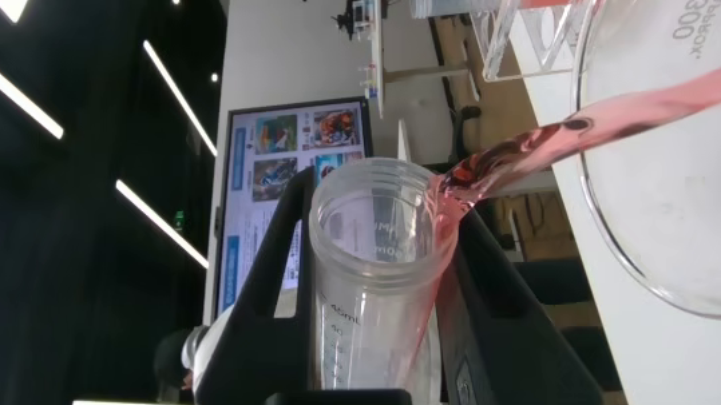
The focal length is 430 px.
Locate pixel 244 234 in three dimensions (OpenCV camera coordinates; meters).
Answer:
(-0.839, 0.230, 3.058)

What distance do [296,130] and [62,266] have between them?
84.71 inches

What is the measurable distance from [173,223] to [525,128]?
11.736ft

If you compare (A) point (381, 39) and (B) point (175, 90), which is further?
(B) point (175, 90)

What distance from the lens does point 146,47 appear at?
4306mm

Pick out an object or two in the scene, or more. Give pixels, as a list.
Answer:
- tube (367, 296)
- beaker (677, 191)

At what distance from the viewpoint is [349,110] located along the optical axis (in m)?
3.435

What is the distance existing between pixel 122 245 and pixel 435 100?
123.82 inches

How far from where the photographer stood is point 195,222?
4.743 meters

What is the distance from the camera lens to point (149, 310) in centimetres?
401.3

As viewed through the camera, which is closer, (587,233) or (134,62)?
(587,233)

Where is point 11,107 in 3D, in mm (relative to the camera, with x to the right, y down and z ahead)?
(-2607, -710, 3036)

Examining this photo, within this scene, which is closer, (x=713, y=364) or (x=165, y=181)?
(x=713, y=364)

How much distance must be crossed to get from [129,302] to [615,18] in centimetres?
432.9

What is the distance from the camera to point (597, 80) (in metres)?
0.303

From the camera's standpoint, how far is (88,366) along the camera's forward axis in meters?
3.383

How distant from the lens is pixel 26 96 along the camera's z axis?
122.21 inches

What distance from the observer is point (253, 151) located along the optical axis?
3.328 metres
